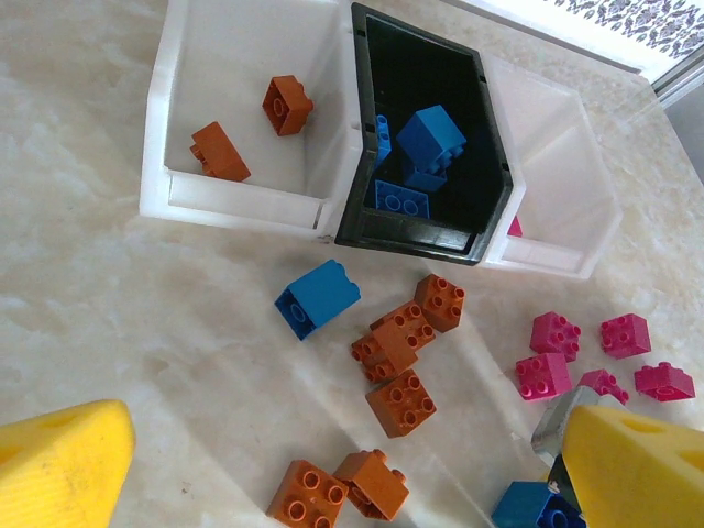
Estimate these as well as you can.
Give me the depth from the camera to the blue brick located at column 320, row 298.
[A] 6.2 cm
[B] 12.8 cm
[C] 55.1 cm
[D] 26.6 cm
[D]

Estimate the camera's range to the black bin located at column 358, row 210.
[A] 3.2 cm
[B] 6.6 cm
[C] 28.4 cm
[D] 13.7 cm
[C]

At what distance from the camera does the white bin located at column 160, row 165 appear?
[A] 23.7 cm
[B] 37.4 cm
[A]

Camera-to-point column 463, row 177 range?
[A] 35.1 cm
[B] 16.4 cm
[A]

